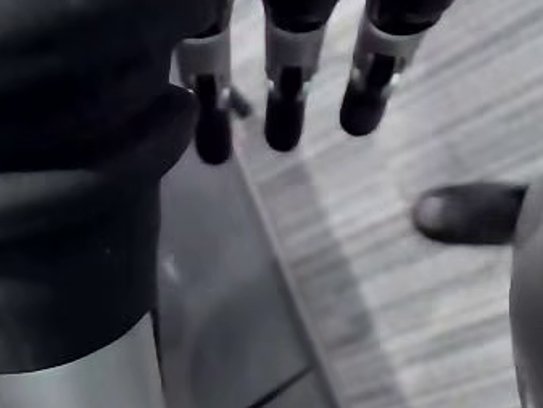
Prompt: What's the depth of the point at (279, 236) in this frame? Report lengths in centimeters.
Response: 68.0

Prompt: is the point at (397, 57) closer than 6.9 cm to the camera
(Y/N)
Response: N.

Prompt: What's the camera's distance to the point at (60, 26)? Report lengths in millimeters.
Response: 44

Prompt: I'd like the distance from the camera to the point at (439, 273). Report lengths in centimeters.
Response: 59.3

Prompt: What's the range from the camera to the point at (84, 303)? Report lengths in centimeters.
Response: 6.1

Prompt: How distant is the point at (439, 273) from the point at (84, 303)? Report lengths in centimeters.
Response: 58.3

